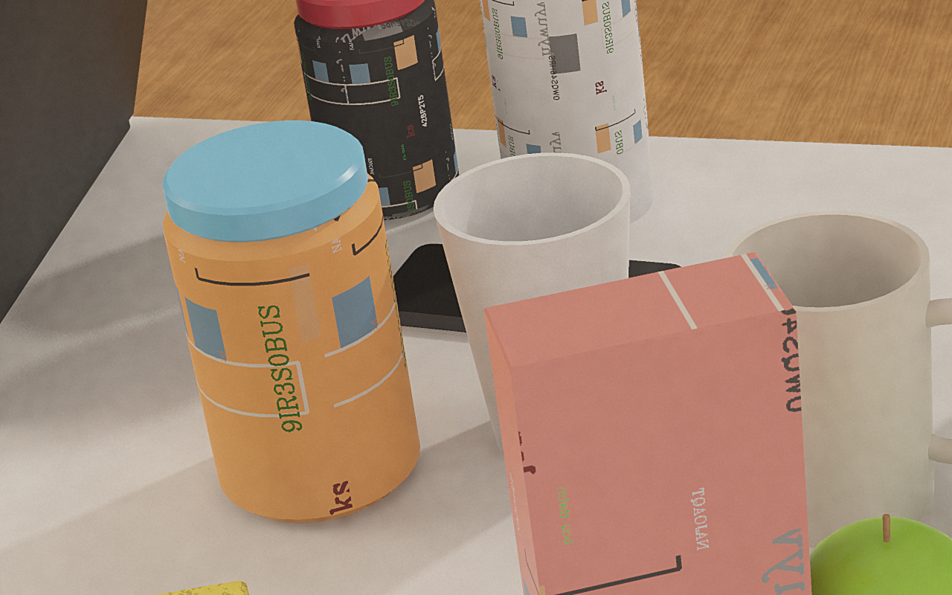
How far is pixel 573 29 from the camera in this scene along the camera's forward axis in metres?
1.004

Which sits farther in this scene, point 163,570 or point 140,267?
point 140,267

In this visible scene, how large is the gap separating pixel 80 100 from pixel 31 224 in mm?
78

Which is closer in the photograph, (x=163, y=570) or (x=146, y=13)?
(x=163, y=570)

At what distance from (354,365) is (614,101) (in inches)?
10.00

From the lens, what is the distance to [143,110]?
314.5 centimetres

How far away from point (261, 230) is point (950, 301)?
25.9cm

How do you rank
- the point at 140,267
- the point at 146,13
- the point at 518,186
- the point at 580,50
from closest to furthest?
the point at 518,186 → the point at 580,50 → the point at 140,267 → the point at 146,13

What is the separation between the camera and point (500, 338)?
64.9 centimetres

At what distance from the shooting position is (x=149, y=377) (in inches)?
39.05

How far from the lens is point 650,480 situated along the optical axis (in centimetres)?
66.2

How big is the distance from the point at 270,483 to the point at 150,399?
13.5 centimetres

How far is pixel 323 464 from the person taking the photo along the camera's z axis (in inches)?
33.60

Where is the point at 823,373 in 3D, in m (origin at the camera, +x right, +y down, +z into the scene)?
(0.128, 0.028, 0.776)

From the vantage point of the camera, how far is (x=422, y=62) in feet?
3.494

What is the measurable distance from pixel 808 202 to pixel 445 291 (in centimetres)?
19.4

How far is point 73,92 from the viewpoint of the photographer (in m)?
1.085

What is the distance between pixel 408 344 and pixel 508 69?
0.146 metres

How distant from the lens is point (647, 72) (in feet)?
9.980

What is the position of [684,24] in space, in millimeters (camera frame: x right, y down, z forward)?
(313, -410, 3178)

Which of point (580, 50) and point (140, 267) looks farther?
point (140, 267)

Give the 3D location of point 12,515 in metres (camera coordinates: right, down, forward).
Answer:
(-0.198, 0.093, 0.905)

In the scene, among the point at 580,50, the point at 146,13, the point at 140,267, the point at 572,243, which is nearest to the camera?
the point at 572,243
